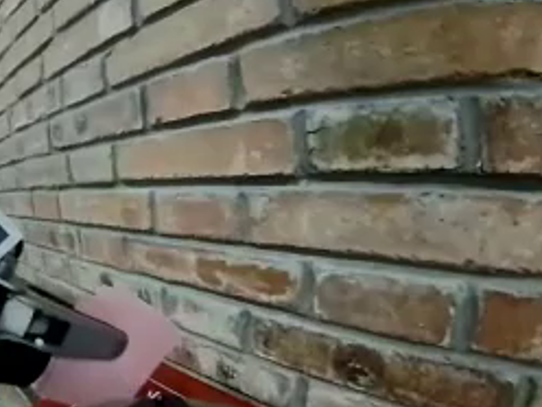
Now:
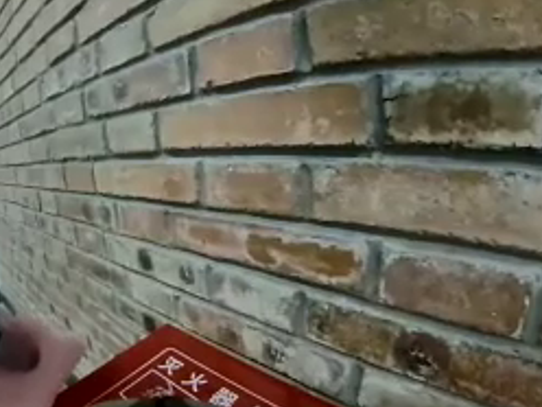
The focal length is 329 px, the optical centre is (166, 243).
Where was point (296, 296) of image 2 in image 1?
[242, 315]
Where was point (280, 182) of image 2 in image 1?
[222, 209]
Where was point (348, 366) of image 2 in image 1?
[293, 379]
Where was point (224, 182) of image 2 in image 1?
[173, 210]
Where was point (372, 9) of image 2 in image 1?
[296, 51]
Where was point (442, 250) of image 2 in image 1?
[367, 267]
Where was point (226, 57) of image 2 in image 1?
[172, 96]
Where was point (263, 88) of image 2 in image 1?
[204, 124]
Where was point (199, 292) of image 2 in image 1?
[157, 313]
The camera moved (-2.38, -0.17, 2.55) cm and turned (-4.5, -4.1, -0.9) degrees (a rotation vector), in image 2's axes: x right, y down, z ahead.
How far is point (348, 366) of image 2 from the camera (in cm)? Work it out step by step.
In image 1: (293, 379)
Lens distortion: too large to triangulate
Depth ≈ 27.0 cm
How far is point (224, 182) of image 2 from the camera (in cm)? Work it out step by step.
In image 1: (173, 210)
Lens distortion: small
Corrected for the turn = (173, 210) rotated by (4.5, 4.1, 0.9) degrees = (198, 184)
Shift in x = 198 − 224 = -26 px
Pixels from centre = 198 − 166 = 32 px
Depth = (focal length × move right − pixels from centre × move ahead) ÷ shift = (329 × (-2.38) − 32 × 2.55) ÷ (-26) = (-783.02 − 81.6) ÷ (-26) = -864.62 ÷ (-26) = 33.3 cm
